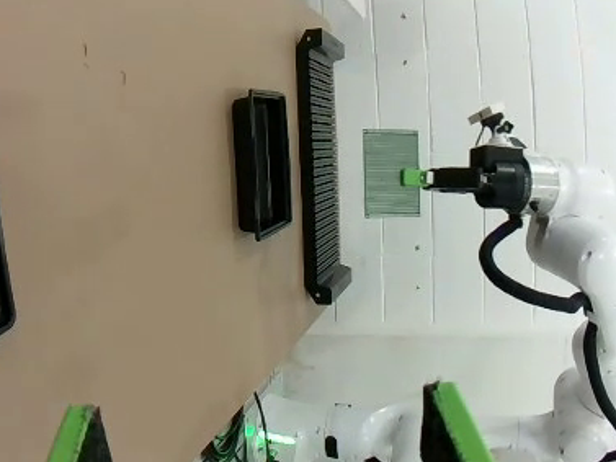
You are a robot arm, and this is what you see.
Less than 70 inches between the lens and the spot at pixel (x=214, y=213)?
Yes

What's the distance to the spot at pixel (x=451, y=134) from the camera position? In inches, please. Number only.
82.4

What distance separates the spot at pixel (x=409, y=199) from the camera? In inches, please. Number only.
31.4

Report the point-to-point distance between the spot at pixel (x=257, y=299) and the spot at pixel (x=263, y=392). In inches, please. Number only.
19.0

